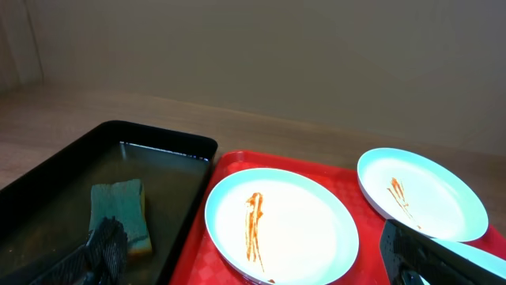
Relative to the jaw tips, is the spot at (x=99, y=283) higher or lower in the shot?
The spot at (x=99, y=283) is lower in the shot.

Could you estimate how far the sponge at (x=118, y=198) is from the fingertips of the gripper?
Something like 9.2 inches.

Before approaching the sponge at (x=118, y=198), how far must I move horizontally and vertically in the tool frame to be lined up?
Move 5.7 inches left and 4.0 inches down.

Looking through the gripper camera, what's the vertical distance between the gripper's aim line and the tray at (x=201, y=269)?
6.0 inches down.

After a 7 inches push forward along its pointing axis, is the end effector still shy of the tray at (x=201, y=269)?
No

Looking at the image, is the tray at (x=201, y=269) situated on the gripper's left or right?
The tray at (x=201, y=269)? left.

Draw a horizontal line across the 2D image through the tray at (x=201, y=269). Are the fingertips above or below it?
The fingertips appear above the tray at (x=201, y=269) in the 2D image.

